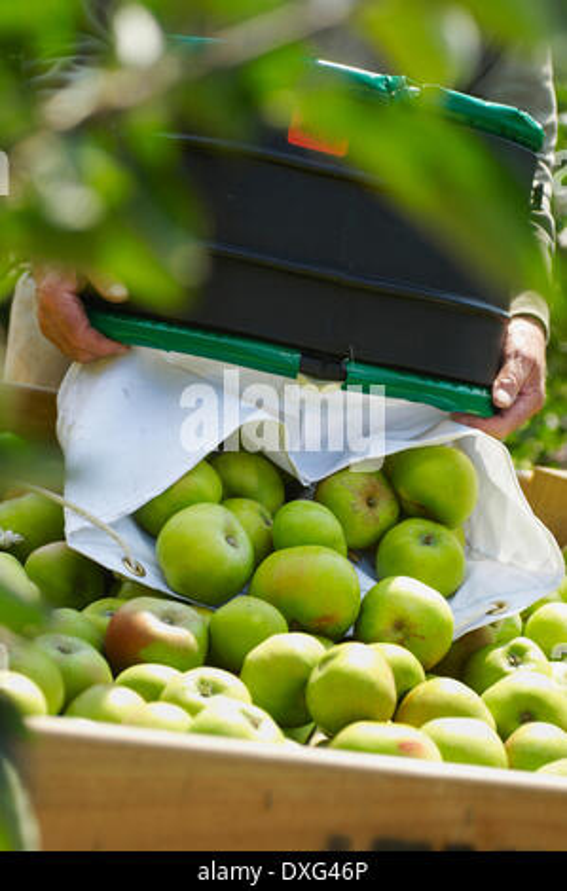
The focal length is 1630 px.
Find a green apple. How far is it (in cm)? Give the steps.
Pixel: (385, 740)
Edge pixels: (330, 740), (437, 747)
Apparent span = √((437 − 330)² + (747 − 740)²) = 107 px
True span ≈ 8.2 cm
Depth = focal length × true span / apparent span = 1630 × 8.2 / 107 = 124.9 cm
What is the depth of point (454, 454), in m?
1.70
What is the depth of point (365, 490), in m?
1.67
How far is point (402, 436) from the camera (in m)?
1.70
